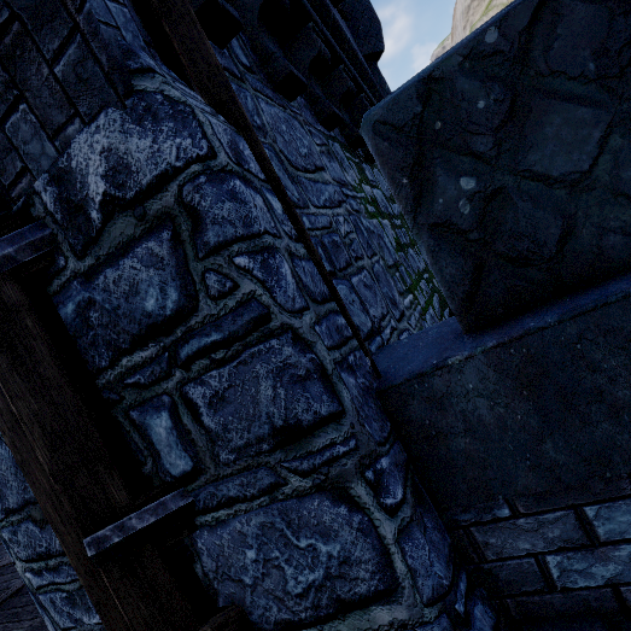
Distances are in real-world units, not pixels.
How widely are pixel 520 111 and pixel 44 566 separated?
9.99 feet

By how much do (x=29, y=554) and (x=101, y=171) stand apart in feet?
6.85

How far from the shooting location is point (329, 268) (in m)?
2.30

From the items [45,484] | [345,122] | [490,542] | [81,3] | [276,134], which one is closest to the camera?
[81,3]

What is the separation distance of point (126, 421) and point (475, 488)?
1374mm

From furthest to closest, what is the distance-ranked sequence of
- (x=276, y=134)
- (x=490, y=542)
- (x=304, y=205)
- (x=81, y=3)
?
(x=276, y=134) → (x=304, y=205) → (x=490, y=542) → (x=81, y=3)

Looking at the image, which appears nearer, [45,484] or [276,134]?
[45,484]

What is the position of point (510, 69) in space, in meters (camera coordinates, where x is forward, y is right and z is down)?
(1.38, 0.67, -0.84)

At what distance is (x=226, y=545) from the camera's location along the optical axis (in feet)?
4.79

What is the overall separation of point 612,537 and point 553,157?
1.29 metres

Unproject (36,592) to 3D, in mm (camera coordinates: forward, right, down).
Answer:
(2060, -1568, 1560)

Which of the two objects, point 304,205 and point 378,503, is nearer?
point 378,503

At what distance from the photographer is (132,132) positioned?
1274 millimetres

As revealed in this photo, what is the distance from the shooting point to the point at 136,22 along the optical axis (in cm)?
144

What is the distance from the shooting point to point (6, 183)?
1.52 meters

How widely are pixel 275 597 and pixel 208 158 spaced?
159cm

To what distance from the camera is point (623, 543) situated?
1257 millimetres

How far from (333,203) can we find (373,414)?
2.07 metres

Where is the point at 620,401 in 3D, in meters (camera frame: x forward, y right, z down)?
(1.19, 0.92, 0.26)

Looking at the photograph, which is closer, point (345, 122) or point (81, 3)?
point (81, 3)

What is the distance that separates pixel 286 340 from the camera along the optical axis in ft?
4.05

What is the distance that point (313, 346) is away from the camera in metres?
1.26

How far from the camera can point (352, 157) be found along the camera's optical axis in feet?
15.7
